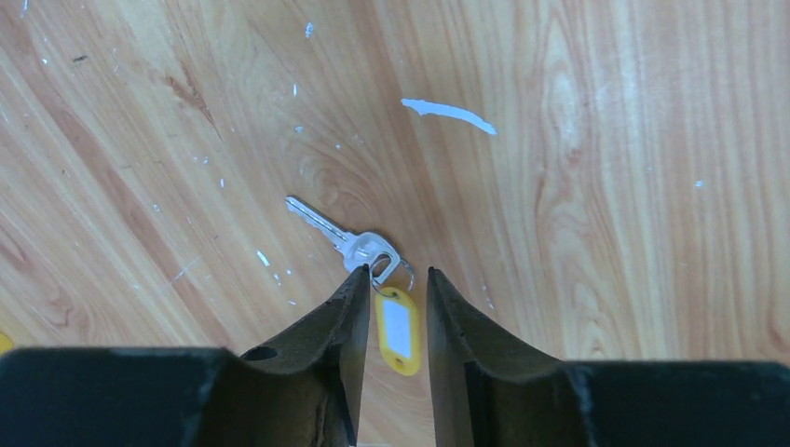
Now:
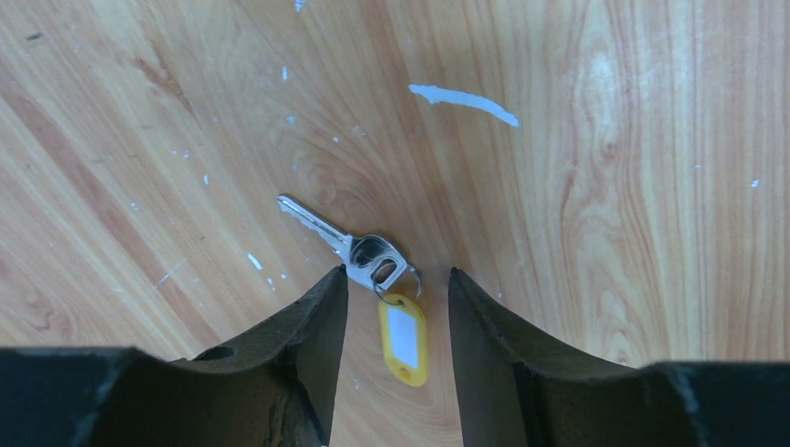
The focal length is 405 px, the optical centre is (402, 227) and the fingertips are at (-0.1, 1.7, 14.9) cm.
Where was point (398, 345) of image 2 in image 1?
[392, 336]
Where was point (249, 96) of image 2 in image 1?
[263, 109]
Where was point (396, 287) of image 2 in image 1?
[390, 281]
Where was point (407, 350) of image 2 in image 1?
[401, 341]
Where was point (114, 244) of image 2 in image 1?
[135, 243]
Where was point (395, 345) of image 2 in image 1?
[390, 336]
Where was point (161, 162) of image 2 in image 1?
[183, 167]
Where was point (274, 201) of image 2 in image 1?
[282, 202]
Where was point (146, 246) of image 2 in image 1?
[164, 244]
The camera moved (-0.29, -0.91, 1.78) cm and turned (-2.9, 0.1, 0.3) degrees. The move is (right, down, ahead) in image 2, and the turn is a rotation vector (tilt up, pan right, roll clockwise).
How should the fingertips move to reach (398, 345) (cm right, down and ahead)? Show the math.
In image 1: (392, 336)
Lens distortion: small
Without the rotation = (392, 336) rotated by (2.9, -0.1, -0.3) degrees = (392, 314)
Disparity in y = 314 - 345 = -31 px
Pixels from centre = 314 - 227 = 87 px
Depth = (focal length × move down - pixels from centre × move ahead) / disparity = (405 × (-0.91) - 87 × 1.78) / (-31) = (-368.55 - 154.86) / (-31) = -523.41 / (-31) = 16.9 cm
Right of the camera = (x - centre x) × depth / focal length = (398 - 402) × 16.9 / 405 = -0.2 cm
Down from the camera = (y - centre y) × depth / focal length = (345 - 227) × 16.9 / 405 = 4.9 cm
From the fingertips = (right, down, depth) - fingertips = (-0.2, 4.9, 16.9) - (-0.1, 1.7, 14.9) = (-0.1, 3.2, 2.0) cm
Between the fingers? no
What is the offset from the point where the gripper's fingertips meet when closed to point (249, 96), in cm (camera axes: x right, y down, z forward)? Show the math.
In image 1: (263, 109)
Lens distortion: small
Without the rotation = (263, 109) rotated by (2.9, -0.1, -0.3) degrees = (259, 87)
Disparity in x = 259 - 249 = 10 px
Pixels from centre = 259 - 402 = -143 px
Depth = (focal length × move right - pixels from centre × move ahead) / disparity = (405 × (-0.29) - (-143) × 1.78) / 10 = (-117.45 - (-254.54)) / 10 = 137.09 / 10 = 13.7 cm
Right of the camera = (x - centre x) × depth / focal length = (249 - 402) × 13.7 / 405 = -5.2 cm
Down from the camera = (y - centre y) × depth / focal length = (96 - 227) × 13.7 / 405 = -4.4 cm
From the fingertips = (right, down, depth) - fingertips = (-5.2, -4.4, 13.7) - (-0.1, 1.7, 14.9) = (-5.1, -6.1, -1.2) cm
Between the fingers? no
